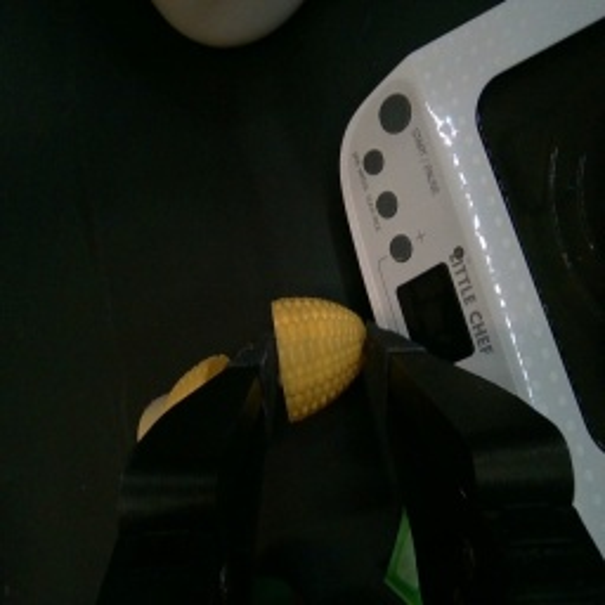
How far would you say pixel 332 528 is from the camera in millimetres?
149

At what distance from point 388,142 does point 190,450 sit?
0.377ft

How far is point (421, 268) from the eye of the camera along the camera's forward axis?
141 mm

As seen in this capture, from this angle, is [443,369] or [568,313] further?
[568,313]

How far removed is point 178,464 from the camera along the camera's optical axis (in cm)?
7.2

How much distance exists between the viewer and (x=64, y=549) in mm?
166

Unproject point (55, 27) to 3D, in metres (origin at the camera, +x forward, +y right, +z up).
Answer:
(0.221, -0.148, 0.125)

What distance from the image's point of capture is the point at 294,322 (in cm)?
13.4

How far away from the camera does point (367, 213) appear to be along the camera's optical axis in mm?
149

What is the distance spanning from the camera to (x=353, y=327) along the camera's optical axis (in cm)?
13.9

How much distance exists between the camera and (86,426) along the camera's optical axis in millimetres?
173

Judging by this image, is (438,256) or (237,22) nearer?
(438,256)

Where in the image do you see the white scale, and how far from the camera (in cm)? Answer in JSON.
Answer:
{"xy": [485, 190], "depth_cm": 13.5}

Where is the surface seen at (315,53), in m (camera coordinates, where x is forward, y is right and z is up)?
(0.185, 0.007, 0.094)

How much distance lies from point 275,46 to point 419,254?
0.11 metres

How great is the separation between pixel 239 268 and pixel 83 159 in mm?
105

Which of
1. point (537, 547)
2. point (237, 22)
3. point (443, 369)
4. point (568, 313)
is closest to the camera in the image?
point (537, 547)

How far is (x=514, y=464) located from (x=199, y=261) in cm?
14.4
